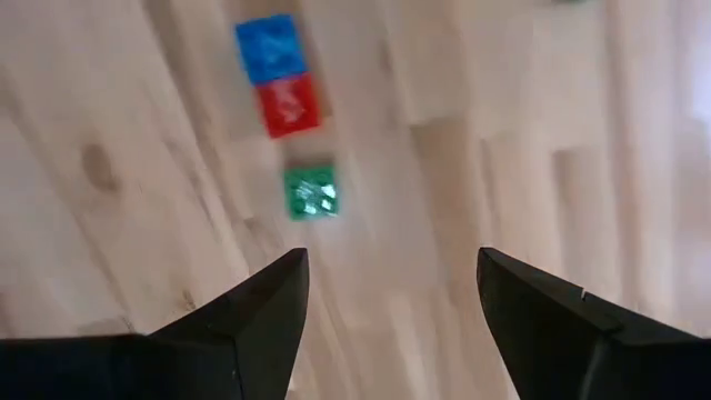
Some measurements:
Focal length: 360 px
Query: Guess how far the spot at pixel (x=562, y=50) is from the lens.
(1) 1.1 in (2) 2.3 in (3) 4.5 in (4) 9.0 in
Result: (4)
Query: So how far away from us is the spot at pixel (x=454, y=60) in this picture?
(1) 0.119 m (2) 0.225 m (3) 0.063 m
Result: (2)
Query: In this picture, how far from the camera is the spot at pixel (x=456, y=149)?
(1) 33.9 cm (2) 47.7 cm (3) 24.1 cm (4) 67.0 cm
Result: (3)
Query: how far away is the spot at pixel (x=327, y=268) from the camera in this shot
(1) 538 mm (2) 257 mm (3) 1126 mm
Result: (2)
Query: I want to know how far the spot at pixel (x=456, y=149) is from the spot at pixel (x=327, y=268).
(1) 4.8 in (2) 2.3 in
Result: (1)
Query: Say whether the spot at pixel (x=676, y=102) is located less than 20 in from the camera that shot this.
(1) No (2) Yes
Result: (2)
